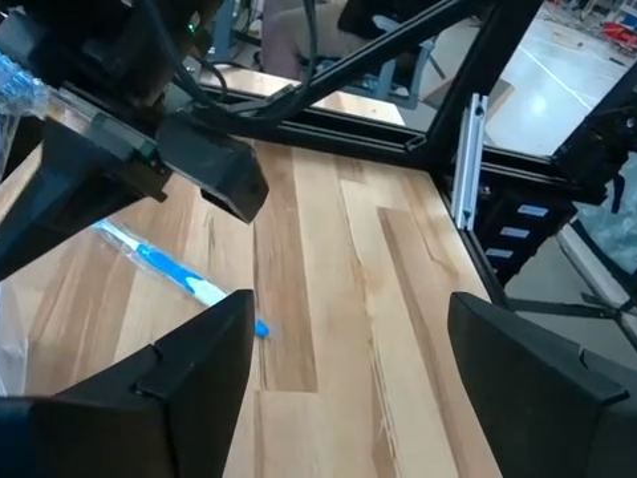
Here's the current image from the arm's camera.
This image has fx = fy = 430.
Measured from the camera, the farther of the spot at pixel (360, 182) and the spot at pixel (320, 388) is the spot at pixel (360, 182).
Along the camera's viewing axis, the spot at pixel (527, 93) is 335.5 cm out.
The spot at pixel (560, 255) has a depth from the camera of 209.2 cm.
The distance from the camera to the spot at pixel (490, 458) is 28.6 cm.
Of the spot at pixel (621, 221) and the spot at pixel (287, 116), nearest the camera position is the spot at pixel (287, 116).
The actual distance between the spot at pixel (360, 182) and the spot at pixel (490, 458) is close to 30.0 cm.
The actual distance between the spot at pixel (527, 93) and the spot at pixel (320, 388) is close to 368.4 cm.
